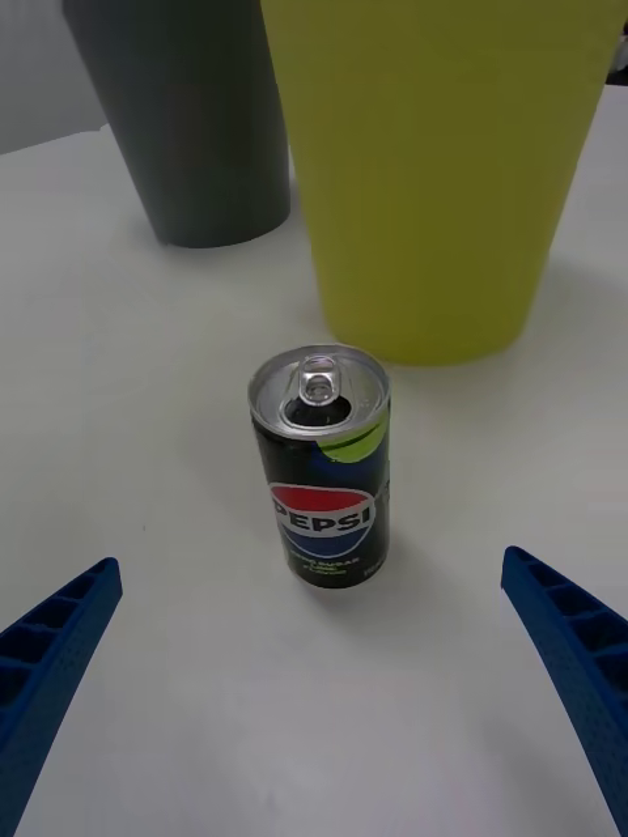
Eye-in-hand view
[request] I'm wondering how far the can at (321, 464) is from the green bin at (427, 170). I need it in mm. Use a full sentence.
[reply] The green bin at (427, 170) and the can at (321, 464) sit about 169 millimeters from each other.
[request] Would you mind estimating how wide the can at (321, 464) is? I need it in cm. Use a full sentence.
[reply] To grasp the can at (321, 464), the gripper must open about 4.8 centimeters.
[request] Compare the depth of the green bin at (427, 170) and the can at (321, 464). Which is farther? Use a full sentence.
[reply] From the camera's viewpoint, the farther of the green bin at (427, 170) and the can at (321, 464) is the green bin.
